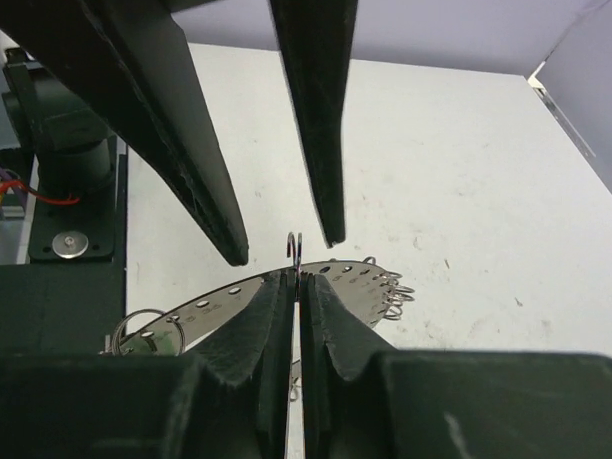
Q: Answer this for the image: the point at [527, 45] closer to the camera than the point at [557, 180]? Return JSON.
A: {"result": false}
Q: Measure how far the point at [530, 380] and the point at [527, 45] are from each other. Report lengths in cm. Return JSON.
A: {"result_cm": 92.0}
Q: Tell me how far into the scene the point at [354, 127] sits, measured from the camera. Report lengths in cm. Return JSON.
A: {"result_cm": 60.9}
Q: camera to the point at [60, 349] distance pls
Report lengths in cm. Return JSON.
A: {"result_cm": 34.4}
Q: Say the depth of the point at [461, 38]. Report lengths in cm. Return JSON.
A: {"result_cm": 74.9}
Q: What's the depth of the point at [530, 380] in this frame (cm)? Return JSON.
A: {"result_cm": 3.3}
